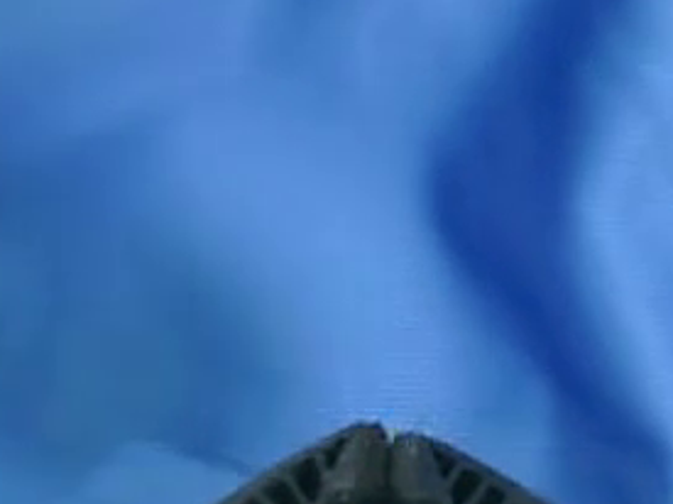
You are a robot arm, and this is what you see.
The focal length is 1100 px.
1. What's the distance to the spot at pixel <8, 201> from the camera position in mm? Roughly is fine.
About 201 millimeters
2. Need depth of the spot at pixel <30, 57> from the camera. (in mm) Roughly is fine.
About 202 millimeters
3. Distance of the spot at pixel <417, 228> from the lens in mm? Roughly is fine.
About 192 millimeters
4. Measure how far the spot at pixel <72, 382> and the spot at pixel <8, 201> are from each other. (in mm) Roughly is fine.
About 33 millimeters
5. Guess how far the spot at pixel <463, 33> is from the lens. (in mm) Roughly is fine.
About 195 millimeters
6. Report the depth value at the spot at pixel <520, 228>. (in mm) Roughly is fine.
About 187 millimeters
